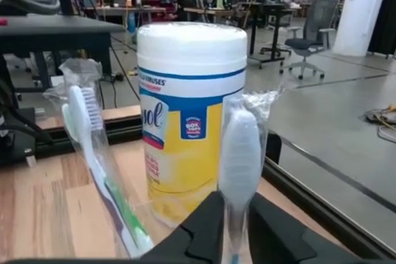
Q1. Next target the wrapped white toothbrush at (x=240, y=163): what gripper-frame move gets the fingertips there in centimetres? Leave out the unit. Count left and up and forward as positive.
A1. (0.0, 2.1, -1.2)

